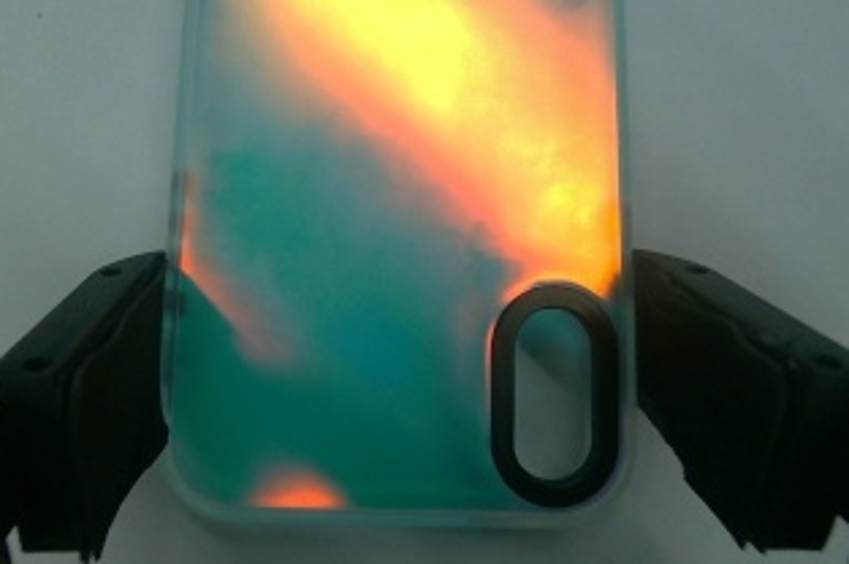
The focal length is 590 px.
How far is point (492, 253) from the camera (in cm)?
8.3
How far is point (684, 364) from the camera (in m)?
0.074
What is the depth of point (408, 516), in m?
0.079
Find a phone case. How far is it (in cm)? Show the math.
Pixel: (400, 215)
Endpoints: (172, 222), (622, 222)
Size in the image = 622 - 172 = 450 px
Physical size ≈ 6.5 cm
Distance = focal length · physical size / size in the image = 590 · 6.5 / 450 = 8.5 cm
